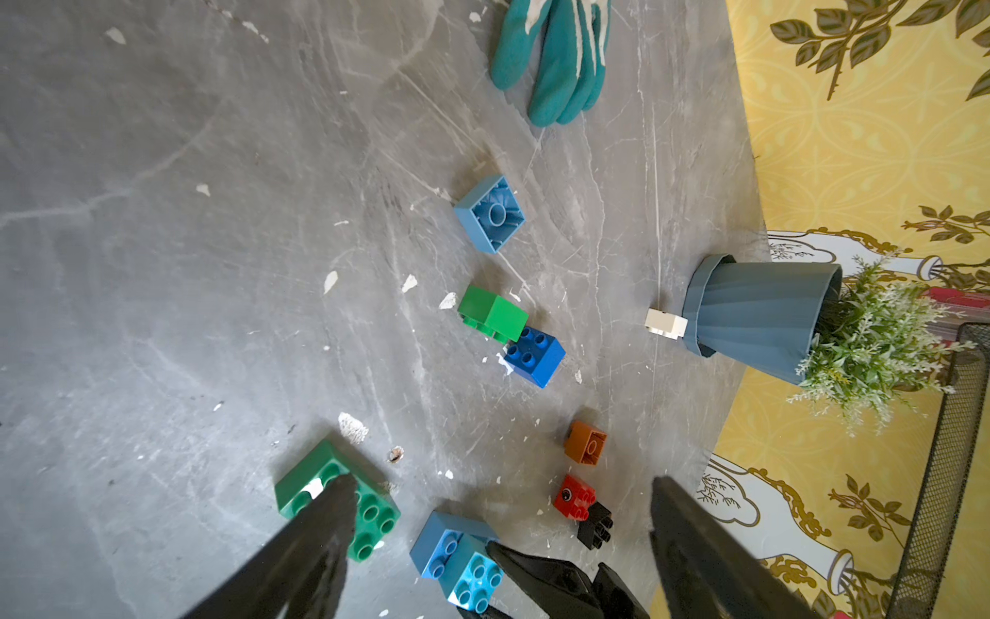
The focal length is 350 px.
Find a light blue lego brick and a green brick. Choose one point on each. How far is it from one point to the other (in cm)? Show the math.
Light blue lego brick: at (490, 213), depth ≈ 21.6 cm
Green brick: at (490, 314), depth ≈ 20.8 cm
Difference across the image ≈ 5.9 cm
Depth difference = 21.6 - 20.8 = 0.8 cm
Total distance = √(difference across the image² + depth difference²) = √(5.9² + 0.8²) = 6.0 cm
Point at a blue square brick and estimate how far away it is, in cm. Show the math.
Pixel: (472, 574)
Opposite edges: (447, 561), (495, 587)
Size in pixels = √((495 - 447)² + (587 - 561)²) = 55 px
Actual size ≈ 3.8 cm
Distance from the camera = focal length · actual size / size in pixels = 350 · 3.8 / 55 = 24.2 cm
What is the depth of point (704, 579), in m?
0.072
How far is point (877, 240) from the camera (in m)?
0.552
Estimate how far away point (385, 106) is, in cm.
17.8
